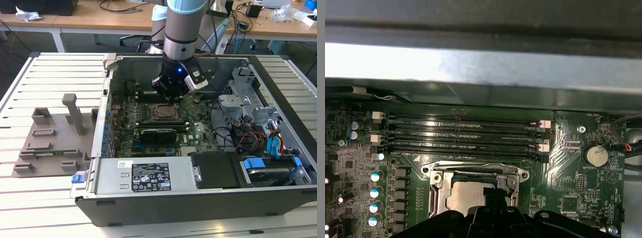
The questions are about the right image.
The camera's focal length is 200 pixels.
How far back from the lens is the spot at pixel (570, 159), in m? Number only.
0.189
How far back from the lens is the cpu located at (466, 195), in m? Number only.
0.182
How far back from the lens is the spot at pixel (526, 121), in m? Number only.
0.186
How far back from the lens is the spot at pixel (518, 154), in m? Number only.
0.187
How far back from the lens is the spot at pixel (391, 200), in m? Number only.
0.189
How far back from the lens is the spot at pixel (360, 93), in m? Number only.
0.149
